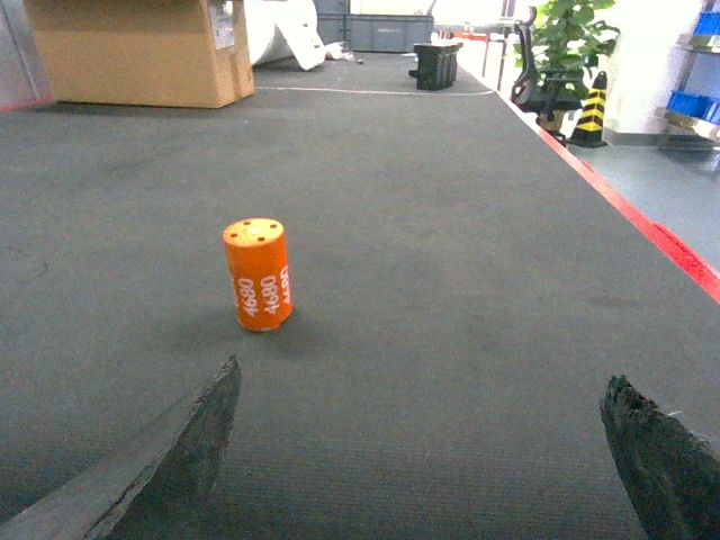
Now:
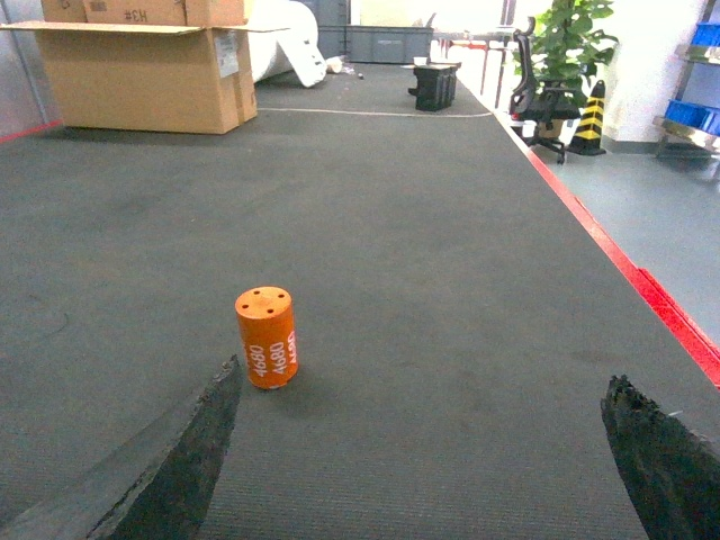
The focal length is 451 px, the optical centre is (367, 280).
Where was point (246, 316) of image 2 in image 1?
[235, 244]
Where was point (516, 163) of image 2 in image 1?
[521, 134]
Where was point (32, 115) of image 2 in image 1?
[22, 90]
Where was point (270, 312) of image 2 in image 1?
[261, 239]
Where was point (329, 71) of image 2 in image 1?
[328, 57]
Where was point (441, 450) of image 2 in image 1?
[449, 389]
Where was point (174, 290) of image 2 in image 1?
[162, 241]
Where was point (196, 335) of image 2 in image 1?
[183, 282]
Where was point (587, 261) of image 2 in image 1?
[599, 217]
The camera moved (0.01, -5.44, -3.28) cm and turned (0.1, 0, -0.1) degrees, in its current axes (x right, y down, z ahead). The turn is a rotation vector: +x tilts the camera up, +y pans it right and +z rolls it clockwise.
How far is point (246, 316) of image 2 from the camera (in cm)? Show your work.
Same point in image 1: (235, 244)
Lens distortion: small
With the camera's turn undone = (235, 244) rotated by (-0.1, 0, 0.1) degrees = (235, 245)
Parallax in y = 245 − 316 = -71 px
Pixels from centre = 245 − 280 = -35 px
Depth = (focal length × move down − pixels from centre × move ahead) / parallax = (451 × (-5.44) − (-35) × (-3.28)) / (-71) = (-2453.44 − 114.8) / (-71) = -2568.24 / (-71) = 36.2 cm
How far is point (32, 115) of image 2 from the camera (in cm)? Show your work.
Same point in image 1: (22, 90)
Lens distortion: small
With the camera's turn undone = (22, 90) rotated by (-0.1, 0, 0.1) degrees = (23, 90)
Parallax in y = 90 − 115 = -25 px
Pixels from centre = 90 − 280 = -190 px
Depth = (focal length × move down − pixels from centre × move ahead) / parallax = (451 × (-5.44) − (-190) × (-3.28)) / (-25) = (-2453.44 − 623.2) / (-25) = -3076.64 / (-25) = 123.1 cm
